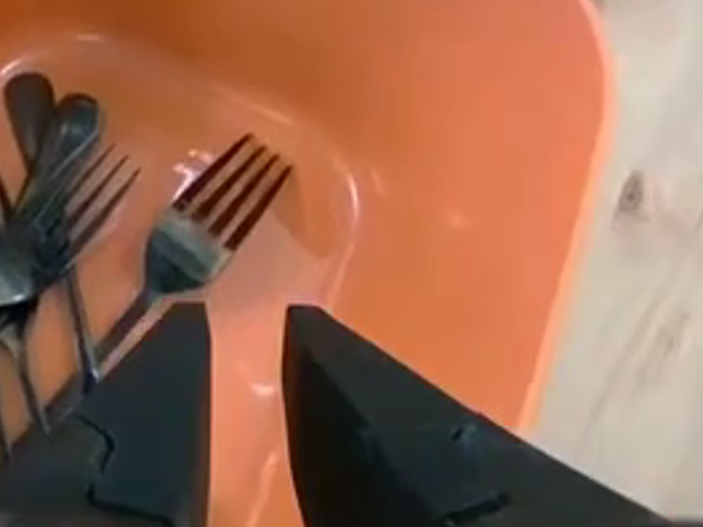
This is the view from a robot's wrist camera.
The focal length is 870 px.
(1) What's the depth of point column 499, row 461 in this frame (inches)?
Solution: Depth: 3 inches.
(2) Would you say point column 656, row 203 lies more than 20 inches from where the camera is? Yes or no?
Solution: No
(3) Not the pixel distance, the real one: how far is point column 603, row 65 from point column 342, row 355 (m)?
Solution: approx 0.14 metres
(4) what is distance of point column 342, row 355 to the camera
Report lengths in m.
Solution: I'd estimate 0.09 metres.
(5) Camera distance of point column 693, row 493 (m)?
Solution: Depth: 0.32 metres.
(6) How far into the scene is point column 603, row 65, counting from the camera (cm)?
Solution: The camera is 21 centimetres from point column 603, row 65.
